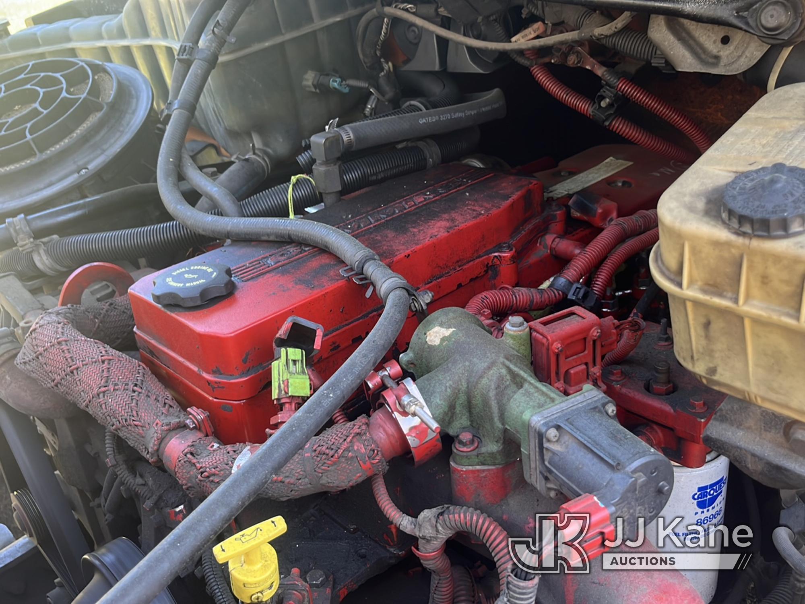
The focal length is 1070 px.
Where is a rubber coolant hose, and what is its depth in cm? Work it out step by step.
Pixel: (423, 122)
Edges: (341, 140), (504, 103)
Apparent size = √((504 - 341)² + (140 - 103)²) = 167 px
True size ≈ 21.7 cm
Depth = focal length · true size / apparent size = 1070 · 21.7 / 167 = 139.0 cm
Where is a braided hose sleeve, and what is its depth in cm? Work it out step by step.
Pixel: (164, 416)
Edges: (25, 342), (354, 484)
Apparent size = √((354 - 25)² + (484 - 342)²) = 358 px
True size ≈ 37.1 cm
Depth = focal length · true size / apparent size = 1070 · 37.1 / 358 = 110.9 cm
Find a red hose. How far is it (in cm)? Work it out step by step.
Pixel: (569, 272)
Edges: (479, 317), (656, 216)
Apparent size = √((656 - 479)² + (317 - 216)²) = 204 px
True size ≈ 24.0 cm
Depth = focal length · true size / apparent size = 1070 · 24.0 / 204 = 125.9 cm
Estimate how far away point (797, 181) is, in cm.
87.1
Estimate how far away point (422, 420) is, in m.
1.01
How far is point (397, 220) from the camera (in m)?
1.30
